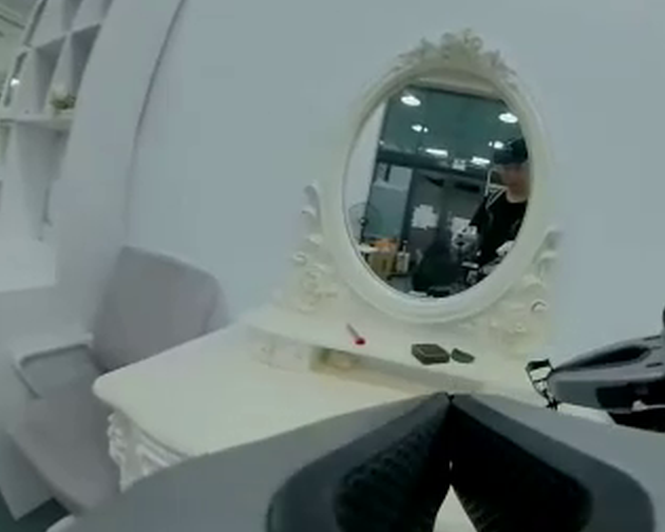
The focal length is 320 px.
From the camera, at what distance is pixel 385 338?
707 mm

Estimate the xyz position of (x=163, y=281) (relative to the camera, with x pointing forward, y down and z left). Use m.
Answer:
(1.020, 0.053, 0.532)

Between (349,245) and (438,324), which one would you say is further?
(349,245)

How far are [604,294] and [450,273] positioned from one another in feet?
1.280

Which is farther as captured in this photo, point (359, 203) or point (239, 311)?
point (239, 311)

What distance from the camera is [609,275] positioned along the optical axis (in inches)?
22.04

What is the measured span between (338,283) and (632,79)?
0.934m

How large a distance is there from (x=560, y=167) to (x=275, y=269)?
2.541 ft

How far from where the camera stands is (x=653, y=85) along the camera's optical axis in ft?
1.495

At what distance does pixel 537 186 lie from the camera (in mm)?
595

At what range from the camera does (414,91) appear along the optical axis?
702 mm

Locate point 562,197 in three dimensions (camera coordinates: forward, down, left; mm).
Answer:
(588, -158, -520)

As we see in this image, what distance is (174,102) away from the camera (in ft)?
3.344

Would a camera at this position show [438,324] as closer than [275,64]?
Yes

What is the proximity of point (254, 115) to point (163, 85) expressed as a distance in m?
0.461

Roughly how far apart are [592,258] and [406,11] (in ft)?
2.675

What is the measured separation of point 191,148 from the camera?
0.990 meters

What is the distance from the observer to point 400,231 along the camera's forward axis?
758 millimetres

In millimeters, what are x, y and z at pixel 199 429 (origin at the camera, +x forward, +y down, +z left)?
(498, 255, 221)

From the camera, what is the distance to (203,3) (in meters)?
0.970

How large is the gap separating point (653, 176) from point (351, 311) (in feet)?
2.753
